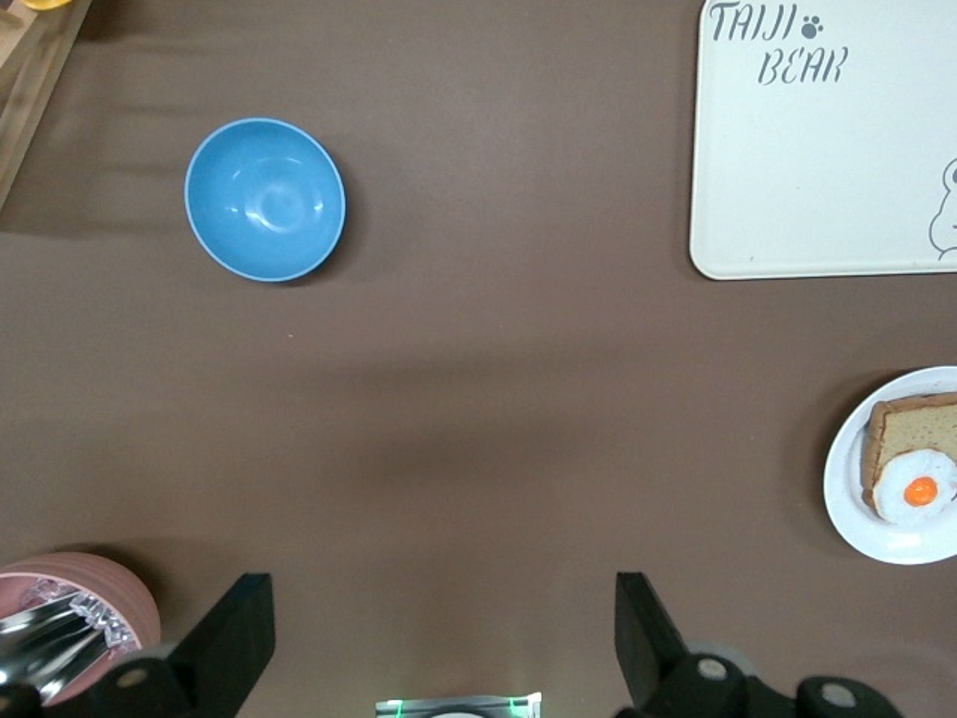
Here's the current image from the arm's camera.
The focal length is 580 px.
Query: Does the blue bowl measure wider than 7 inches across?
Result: nope
